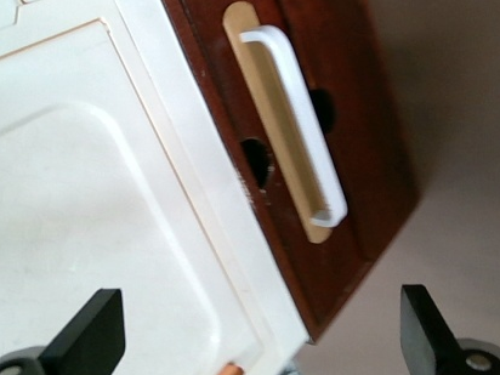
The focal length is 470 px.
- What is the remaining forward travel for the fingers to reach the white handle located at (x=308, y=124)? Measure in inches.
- 7.2 inches.
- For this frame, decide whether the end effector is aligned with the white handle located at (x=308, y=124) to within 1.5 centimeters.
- No.
